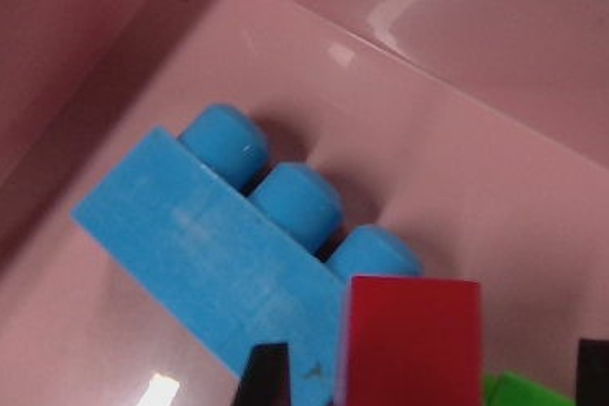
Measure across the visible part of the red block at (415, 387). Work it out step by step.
True size ≈ 2.7 cm
Endpoints: (345, 387), (481, 387)
Size in the image = 481 - 345 = 136 px
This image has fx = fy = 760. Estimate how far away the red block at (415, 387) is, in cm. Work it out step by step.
Distance from the camera = focal length × true size / size in the image = 760 × 2.7 / 136 = 15.1 cm
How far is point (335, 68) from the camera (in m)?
0.274
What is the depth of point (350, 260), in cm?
21.9
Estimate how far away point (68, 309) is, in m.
0.252
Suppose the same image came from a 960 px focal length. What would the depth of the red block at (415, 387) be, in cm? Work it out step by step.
Distance from the camera = focal length × true size / size in the image = 960 × 2.7 / 136 = 19.1 cm
